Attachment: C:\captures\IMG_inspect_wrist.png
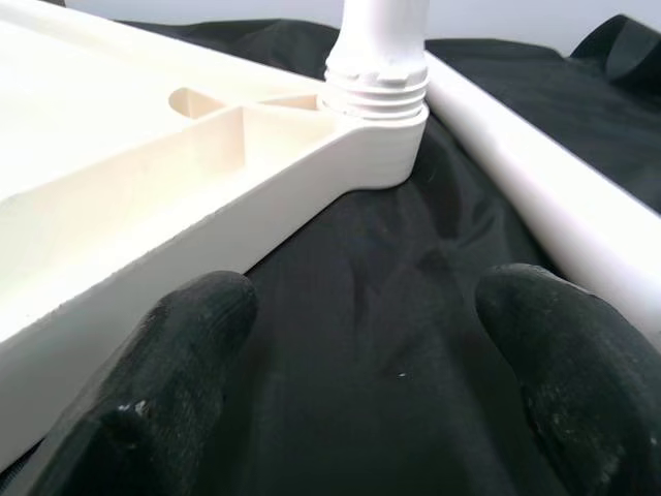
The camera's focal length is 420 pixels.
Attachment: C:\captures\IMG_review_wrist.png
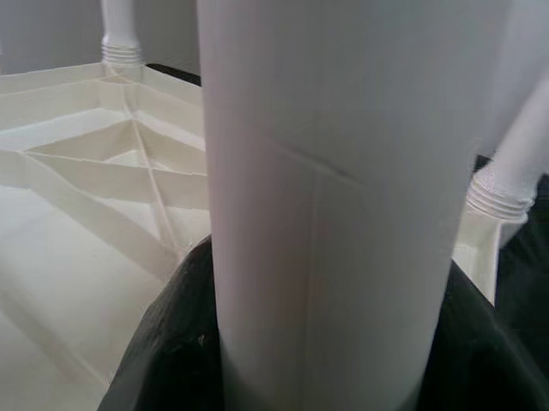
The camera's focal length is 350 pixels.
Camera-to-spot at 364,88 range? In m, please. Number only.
0.051
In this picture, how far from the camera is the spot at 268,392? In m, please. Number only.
0.058
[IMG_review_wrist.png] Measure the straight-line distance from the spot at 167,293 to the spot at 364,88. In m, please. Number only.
0.049
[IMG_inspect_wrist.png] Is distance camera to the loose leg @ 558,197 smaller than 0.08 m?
No
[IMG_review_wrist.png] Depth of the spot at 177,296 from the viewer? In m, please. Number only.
0.061
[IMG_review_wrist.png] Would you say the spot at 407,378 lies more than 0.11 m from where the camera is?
No
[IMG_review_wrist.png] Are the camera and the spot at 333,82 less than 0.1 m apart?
Yes
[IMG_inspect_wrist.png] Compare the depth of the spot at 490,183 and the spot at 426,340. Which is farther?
spot at 490,183
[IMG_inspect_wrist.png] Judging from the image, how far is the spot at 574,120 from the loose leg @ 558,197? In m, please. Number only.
0.217
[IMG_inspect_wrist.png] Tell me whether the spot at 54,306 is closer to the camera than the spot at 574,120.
Yes
